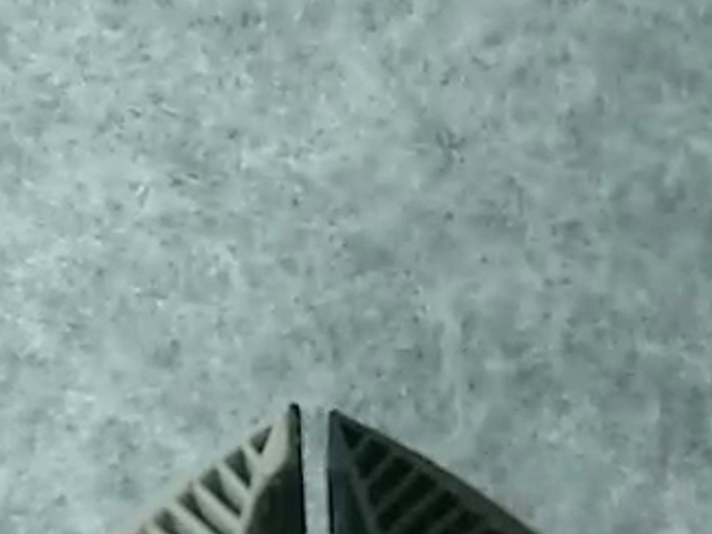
> How far is the spot at pixel (596, 370) from me, looking through this camera?
A. 0.14 m
B. 0.07 m
A
> How far is the spot at pixel (526, 190) from me, looking through this camera?
A. 0.24 m
B. 0.14 m
B
> How far is the spot at pixel (352, 201) from me, looking through this camera?
A. 0.08 m
B. 0.15 m
C. 0.27 m
D. 0.04 m
B
> How far is the spot at pixel (286, 521) from me, looking through this camera?
A. 0.25 m
B. 0.53 m
C. 1.16 m
D. 0.11 m
D
> How far is the spot at pixel (669, 497) from me, looking through this camera?
A. 0.07 m
B. 0.14 m
B
> How far is the spot at pixel (137, 146) from me, looking through this camera?
A. 0.03 m
B. 0.02 m
C. 0.15 m
D. 0.07 m
C
> Let me check the distance from the spot at pixel (137, 146) to the spot at pixel (669, 497).
A. 0.19 m
B. 0.09 m
C. 0.04 m
D. 0.40 m
B
> Depth to the spot at pixel (124, 205), please.
A. 0.23 m
B. 0.36 m
C. 0.15 m
D. 0.09 m
C
